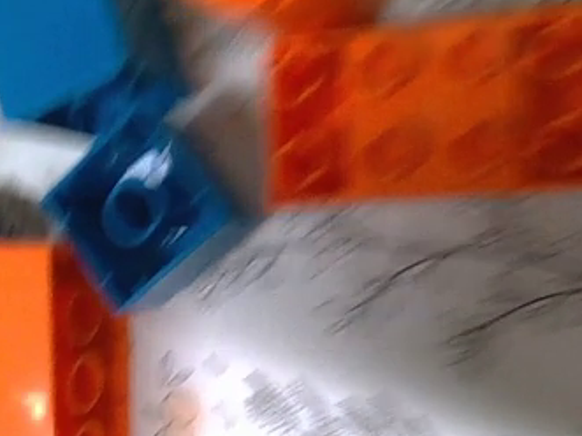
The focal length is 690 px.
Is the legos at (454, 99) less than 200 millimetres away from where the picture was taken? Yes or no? Yes
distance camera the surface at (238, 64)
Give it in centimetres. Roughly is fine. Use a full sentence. The distance from the camera to the surface at (238, 64) is 16 centimetres.
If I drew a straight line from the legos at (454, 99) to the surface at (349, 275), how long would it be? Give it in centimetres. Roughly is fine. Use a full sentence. As the crow flies, the legos at (454, 99) to the surface at (349, 275) is 5 centimetres.
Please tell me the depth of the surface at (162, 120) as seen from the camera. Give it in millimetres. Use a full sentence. The estimated depth of the surface at (162, 120) from the camera is 143 millimetres.
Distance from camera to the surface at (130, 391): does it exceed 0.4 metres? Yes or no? No
